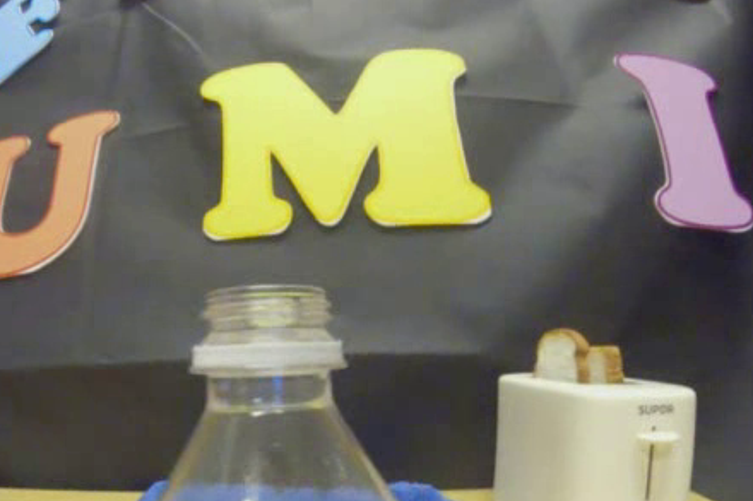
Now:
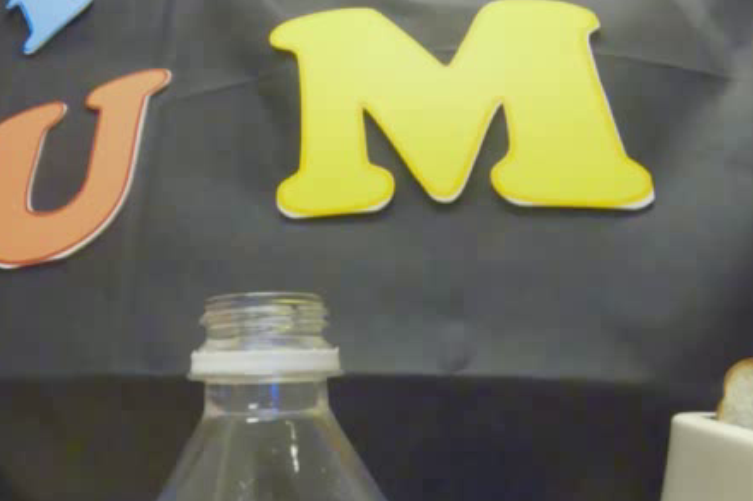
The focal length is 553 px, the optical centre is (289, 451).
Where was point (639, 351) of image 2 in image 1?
[476, 330]
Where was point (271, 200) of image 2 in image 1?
[199, 226]
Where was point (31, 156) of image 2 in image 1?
[0, 183]
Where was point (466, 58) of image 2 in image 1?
[352, 107]
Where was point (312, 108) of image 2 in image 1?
[231, 151]
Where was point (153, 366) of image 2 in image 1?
[110, 357]
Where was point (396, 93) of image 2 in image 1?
[295, 138]
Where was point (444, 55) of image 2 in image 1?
[335, 104]
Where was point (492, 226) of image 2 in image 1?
[364, 242]
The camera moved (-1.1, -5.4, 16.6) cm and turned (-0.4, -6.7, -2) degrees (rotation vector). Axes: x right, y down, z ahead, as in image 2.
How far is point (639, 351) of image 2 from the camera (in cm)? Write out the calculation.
Same point in image 1: (476, 330)
Lens distortion: too large to triangulate
Depth ~ 39.0 cm
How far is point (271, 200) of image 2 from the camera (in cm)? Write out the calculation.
Same point in image 1: (199, 226)
Lens distortion: too large to triangulate
Depth ~ 50.9 cm
